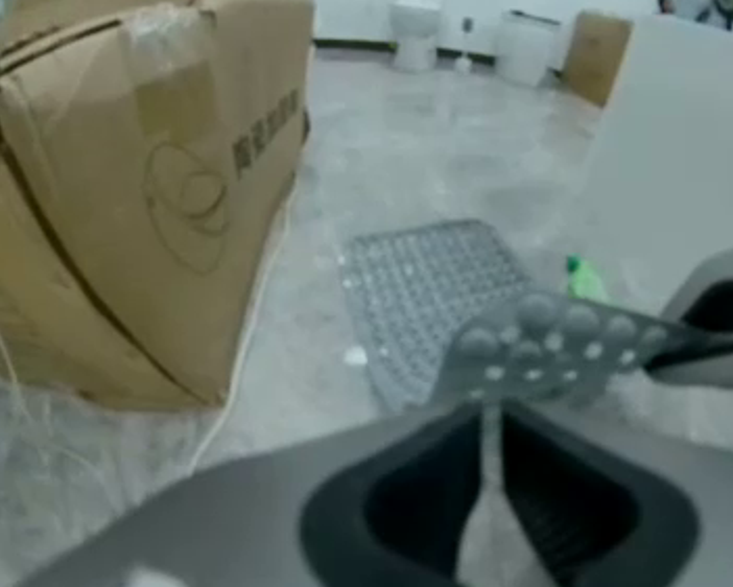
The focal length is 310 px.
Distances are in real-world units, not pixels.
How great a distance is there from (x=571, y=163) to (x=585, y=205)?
29.8 cm

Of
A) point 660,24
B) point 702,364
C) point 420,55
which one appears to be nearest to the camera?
point 702,364

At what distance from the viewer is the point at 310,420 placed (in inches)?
18.05

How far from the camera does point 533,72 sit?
1604 mm

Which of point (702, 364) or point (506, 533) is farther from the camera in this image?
point (506, 533)

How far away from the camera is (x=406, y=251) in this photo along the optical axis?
64.5 centimetres

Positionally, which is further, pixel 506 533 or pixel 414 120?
pixel 414 120

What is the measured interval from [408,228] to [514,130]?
84.3 centimetres

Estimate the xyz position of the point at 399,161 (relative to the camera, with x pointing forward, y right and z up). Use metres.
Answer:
(0.907, 0.084, 0.395)

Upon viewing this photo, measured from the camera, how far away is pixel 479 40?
6.410 ft

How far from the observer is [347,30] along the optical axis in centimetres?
209.8

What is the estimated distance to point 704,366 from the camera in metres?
0.115

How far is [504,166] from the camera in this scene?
2.904ft

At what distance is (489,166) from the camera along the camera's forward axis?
0.885 m

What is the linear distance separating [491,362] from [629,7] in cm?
332.5

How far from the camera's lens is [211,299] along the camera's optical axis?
46.3 centimetres

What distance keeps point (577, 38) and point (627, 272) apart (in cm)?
250.0

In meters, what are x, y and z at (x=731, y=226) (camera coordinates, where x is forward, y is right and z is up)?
(0.274, 0.579, 0.092)

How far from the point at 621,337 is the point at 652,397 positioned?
431 millimetres

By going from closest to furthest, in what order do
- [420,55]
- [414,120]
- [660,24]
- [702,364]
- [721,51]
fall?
[702,364] < [721,51] < [660,24] < [414,120] < [420,55]

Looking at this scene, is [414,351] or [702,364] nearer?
[702,364]

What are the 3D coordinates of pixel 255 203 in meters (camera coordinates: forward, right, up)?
(0.596, -0.211, 0.160)

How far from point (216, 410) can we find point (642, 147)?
972 mm
